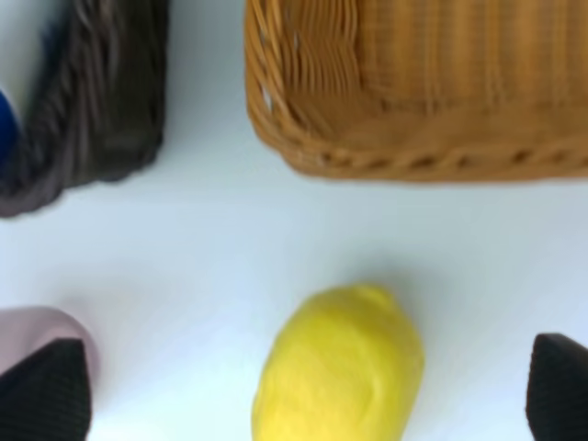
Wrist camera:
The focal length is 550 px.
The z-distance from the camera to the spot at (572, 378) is 101 millimetres.
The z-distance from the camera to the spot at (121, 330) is 278 millimetres.
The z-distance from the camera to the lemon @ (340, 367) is 187 millimetres.
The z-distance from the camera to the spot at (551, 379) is 108 millimetres.
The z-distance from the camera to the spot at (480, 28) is 229 millimetres.
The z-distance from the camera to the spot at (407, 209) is 247 millimetres.
